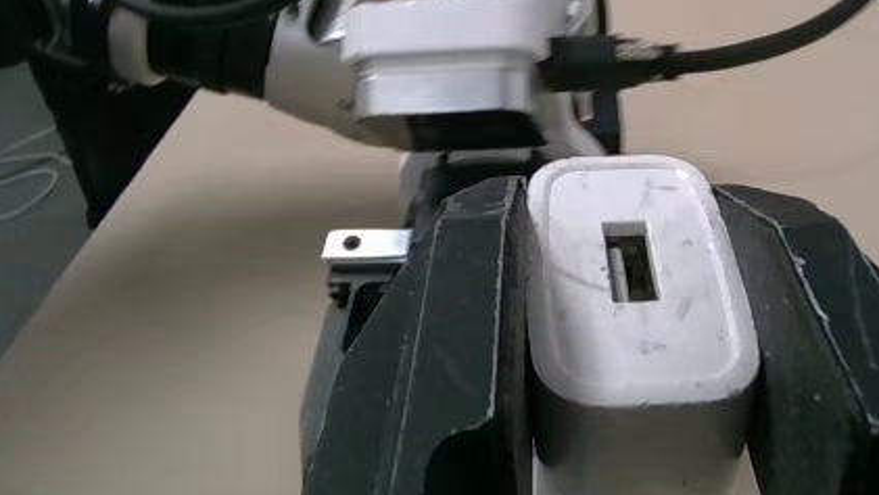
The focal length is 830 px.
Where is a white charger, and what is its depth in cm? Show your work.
Pixel: (642, 333)
Endpoints: (539, 382), (756, 375)
Apparent size = √((756 - 539)² + (382 - 375)²) = 217 px
Actual size ≈ 2.0 cm
Depth = focal length × actual size / apparent size = 830 × 2.0 / 217 = 7.6 cm
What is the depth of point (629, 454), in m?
0.08
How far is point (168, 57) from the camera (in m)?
0.28
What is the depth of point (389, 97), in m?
0.20
